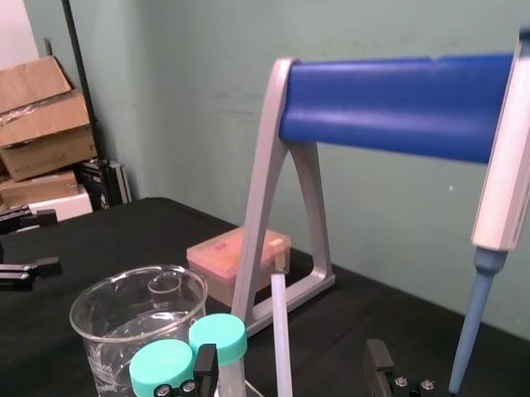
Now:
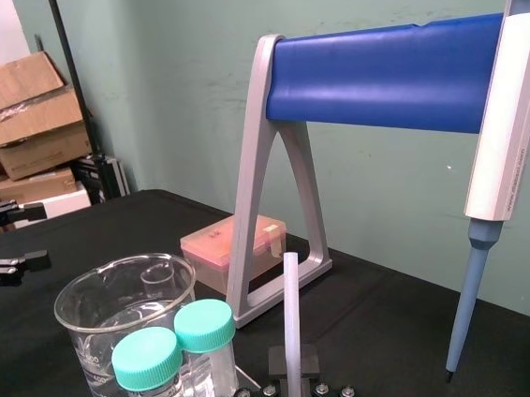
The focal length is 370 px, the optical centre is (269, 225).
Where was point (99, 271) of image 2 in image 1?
[112, 280]
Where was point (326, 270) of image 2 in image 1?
[329, 285]
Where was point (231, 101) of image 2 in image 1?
[238, 113]
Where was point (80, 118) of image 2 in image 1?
[86, 122]
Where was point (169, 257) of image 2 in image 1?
[182, 270]
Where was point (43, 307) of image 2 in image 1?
[49, 312]
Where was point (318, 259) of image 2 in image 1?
[322, 275]
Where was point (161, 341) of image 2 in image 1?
[177, 354]
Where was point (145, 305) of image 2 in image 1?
[155, 315]
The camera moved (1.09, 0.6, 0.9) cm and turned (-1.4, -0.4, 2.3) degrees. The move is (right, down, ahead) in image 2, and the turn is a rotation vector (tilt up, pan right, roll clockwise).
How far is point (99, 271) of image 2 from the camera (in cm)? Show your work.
Same point in image 1: (112, 280)
Lens distortion: small
Corrected for the turn = (112, 280) rotated by (1.4, 0.4, -2.3) degrees = (118, 277)
Parallax in x = 118 − 99 = 19 px
Pixels from centre = 118 − 269 = -151 px
Depth = (focal length × move right − pixels from centre × move ahead) / parallax = (370 × 1.09 − (-151) × 0.9) / 19 = (403.3 − (-135.9)) / 19 = 539.2 / 19 = 28.4 cm
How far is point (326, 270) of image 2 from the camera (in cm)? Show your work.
Same point in image 1: (329, 285)
Lens distortion: small
Corrected for the turn = (329, 285) rotated by (1.4, 0.4, -2.3) degrees = (334, 273)
Parallax in x = 334 − 326 = 8 px, too small to triangulate
Depth by eye ≈ 46.8 cm
